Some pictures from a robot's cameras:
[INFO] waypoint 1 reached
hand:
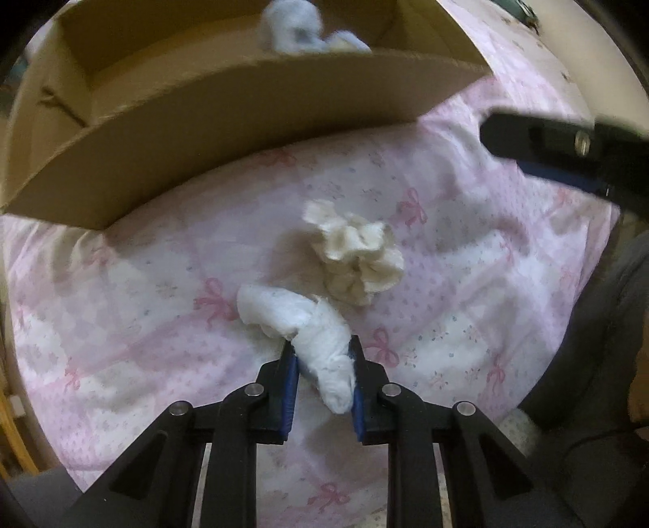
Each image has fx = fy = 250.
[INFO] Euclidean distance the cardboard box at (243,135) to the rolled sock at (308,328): 11 cm.
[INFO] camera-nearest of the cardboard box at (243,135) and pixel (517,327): The cardboard box at (243,135).
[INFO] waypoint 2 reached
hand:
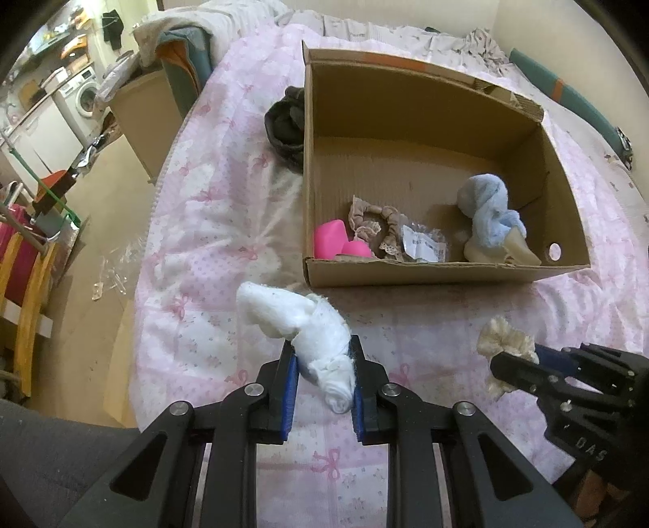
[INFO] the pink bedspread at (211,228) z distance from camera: 24 cm.
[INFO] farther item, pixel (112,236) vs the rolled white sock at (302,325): Pixel (112,236).
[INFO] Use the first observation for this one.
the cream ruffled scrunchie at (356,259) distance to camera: 11 cm.
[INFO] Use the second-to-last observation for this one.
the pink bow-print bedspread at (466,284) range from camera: 14 cm.
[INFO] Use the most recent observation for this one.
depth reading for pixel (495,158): 26 cm.
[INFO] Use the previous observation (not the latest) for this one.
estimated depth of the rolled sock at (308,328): 10 cm.
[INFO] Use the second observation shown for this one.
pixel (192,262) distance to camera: 22 cm.
